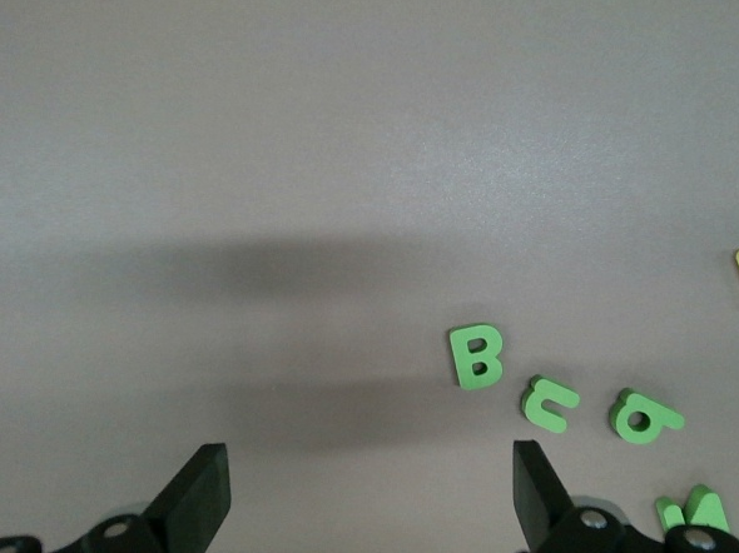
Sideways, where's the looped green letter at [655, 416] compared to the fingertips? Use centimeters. right by 13.8
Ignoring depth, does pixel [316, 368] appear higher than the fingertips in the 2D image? yes
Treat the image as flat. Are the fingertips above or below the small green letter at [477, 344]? below
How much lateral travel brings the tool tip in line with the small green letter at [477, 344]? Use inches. right by 1.9
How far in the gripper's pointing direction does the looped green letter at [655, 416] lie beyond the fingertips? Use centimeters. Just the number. 7.4
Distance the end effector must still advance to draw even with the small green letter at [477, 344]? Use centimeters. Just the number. 8.2
